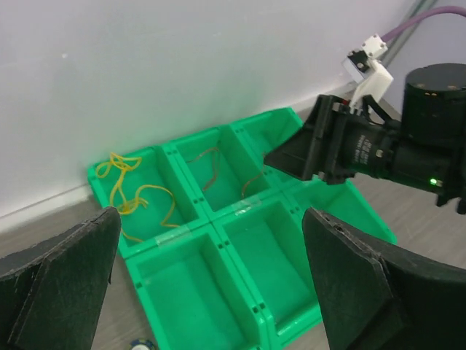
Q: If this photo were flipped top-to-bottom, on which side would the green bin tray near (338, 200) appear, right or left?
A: right
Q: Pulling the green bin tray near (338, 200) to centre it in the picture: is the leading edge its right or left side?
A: left
